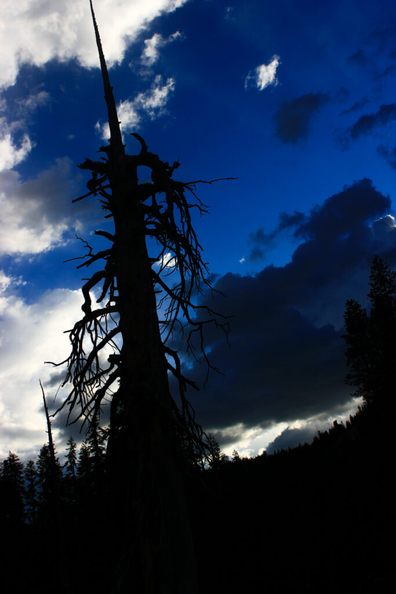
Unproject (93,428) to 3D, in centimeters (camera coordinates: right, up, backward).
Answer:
(-119, -149, -398)

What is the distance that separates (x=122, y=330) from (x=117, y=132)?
2.92 m

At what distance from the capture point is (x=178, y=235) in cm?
426

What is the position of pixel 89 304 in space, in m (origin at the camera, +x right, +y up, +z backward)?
(-1.32, -0.09, -4.27)

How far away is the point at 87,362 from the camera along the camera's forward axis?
3.86 m

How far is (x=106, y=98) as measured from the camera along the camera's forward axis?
201 inches

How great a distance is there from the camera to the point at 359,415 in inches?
846

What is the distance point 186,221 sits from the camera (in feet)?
15.0

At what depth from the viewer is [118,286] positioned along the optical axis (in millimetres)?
3932

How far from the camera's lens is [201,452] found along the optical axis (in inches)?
151

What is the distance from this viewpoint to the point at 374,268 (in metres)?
31.7

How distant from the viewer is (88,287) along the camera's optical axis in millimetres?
4238

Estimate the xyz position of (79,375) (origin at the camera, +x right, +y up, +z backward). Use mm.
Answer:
(-1374, -901, -4062)

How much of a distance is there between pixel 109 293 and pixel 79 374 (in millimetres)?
1121

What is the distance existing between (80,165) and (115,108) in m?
1.06
